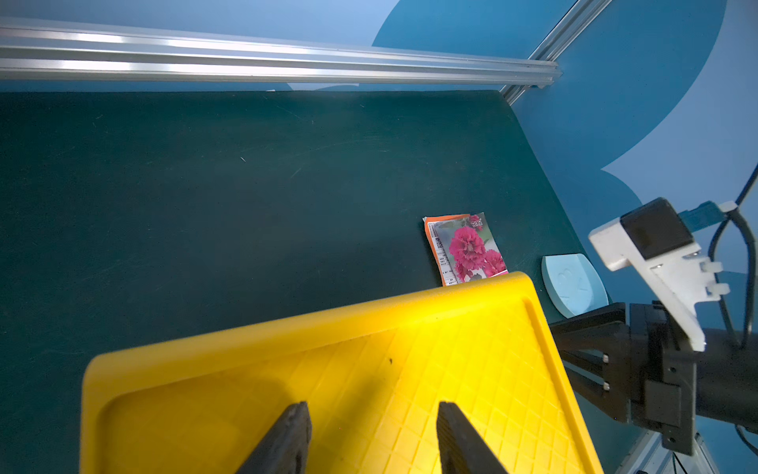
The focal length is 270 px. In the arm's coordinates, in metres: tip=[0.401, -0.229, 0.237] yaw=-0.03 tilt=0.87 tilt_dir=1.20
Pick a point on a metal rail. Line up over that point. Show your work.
Metal rail: pixel (185, 61)
Where the gripper would land: (355, 389)
Error right in the picture ≈ -0.155 m
Error up in the picture ≈ 0.294 m
Picture right, in the arm's axes = (cos(yaw), sin(yaw)) = (cos(-0.03), sin(-0.03)) = (1.000, -0.030)
Picture up, in the arm's axes = (-sin(yaw), cos(yaw)) = (0.030, 1.000)
Move = error right * picture right + error up * picture up = -0.155 * (1.000, -0.030) + 0.294 * (0.030, 1.000) = (-0.146, 0.299) m
Goal = tip + move = (0.401, -0.229) + (-0.146, 0.299) = (0.255, 0.070) m
Length of the move = sqrt((-0.146)^2 + 0.299^2) = 0.333 m
Lined up to begin with (within 0.02 m)? 0.333 >= 0.02, so no
